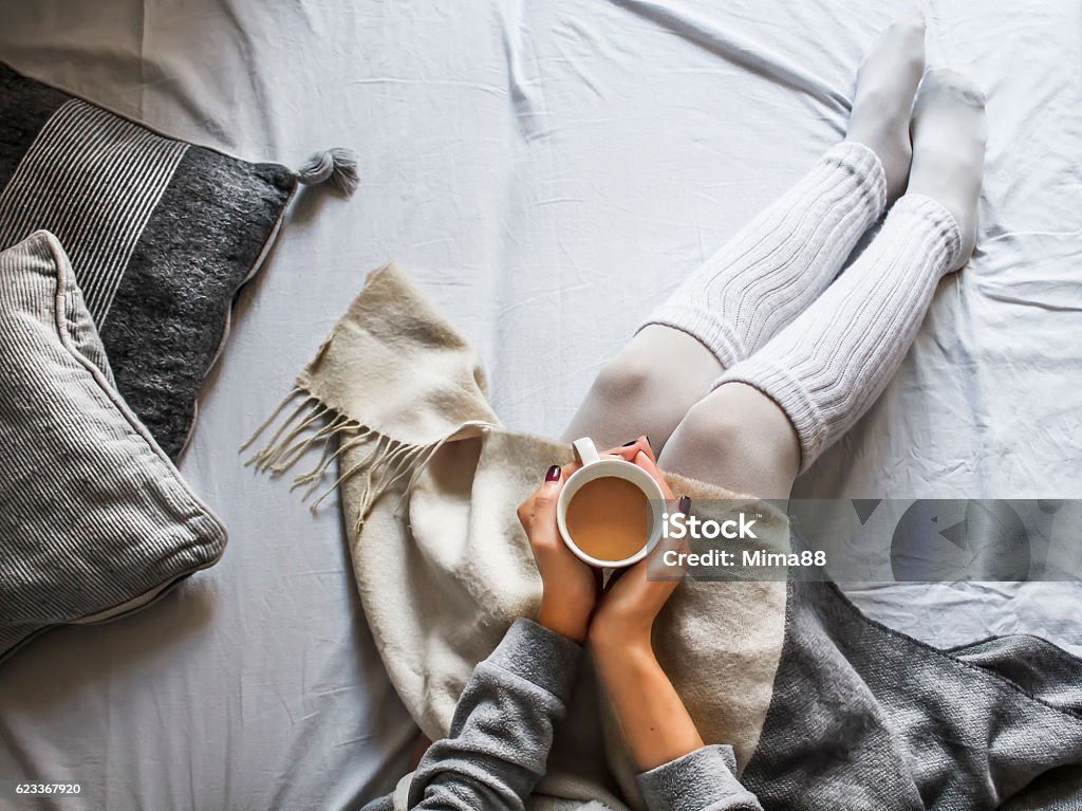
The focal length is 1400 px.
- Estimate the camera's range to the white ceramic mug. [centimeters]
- 113.1cm
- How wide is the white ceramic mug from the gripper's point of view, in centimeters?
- 8.5cm
